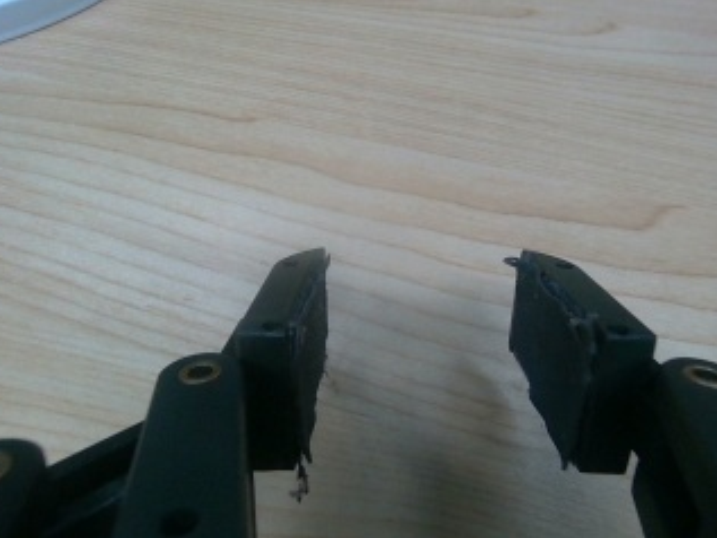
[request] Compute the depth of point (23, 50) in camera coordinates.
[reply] Approx. 0.190 m
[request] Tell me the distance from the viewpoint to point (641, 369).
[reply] Approx. 0.070 m
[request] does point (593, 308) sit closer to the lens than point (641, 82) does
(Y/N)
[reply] Y
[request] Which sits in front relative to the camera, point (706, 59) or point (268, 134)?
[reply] Point (268, 134)
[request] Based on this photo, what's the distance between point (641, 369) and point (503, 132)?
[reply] Approx. 0.116 m
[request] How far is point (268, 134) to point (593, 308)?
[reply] Approx. 0.123 m
